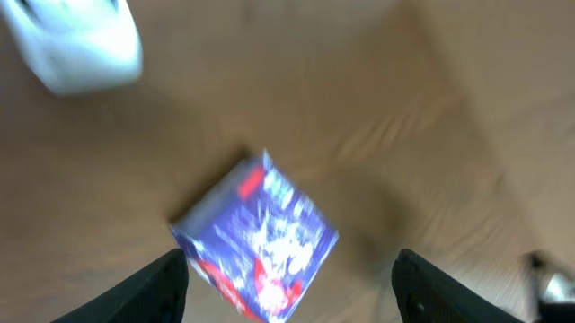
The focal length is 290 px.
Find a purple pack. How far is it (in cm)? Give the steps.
Position in the image: (256, 237)
Edges: (211, 190), (305, 290)
Apparent span = sqrt((305 - 211)**2 + (290 - 190)**2) = 137 px
Real span ~ 12.6 cm
Depth = focal length * real span / apparent span = 290 * 12.6 / 137 = 26.7 cm
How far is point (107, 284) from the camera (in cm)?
23.9
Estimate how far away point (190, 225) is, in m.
0.24
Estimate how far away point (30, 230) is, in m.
0.22
